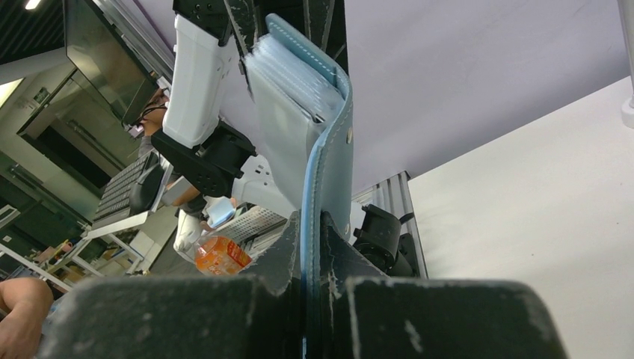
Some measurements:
Depth reading at the spot at x=84, y=158? 4.6 m
Depth reading at the spot at x=42, y=59? 3.6 m
Depth reading at the spot at x=529, y=283? 0.4 m
Depth reading at the spot at x=64, y=77? 4.3 m
Depth reading at the spot at x=182, y=234? 1.5 m
Depth reading at the spot at x=378, y=150? 0.8 m
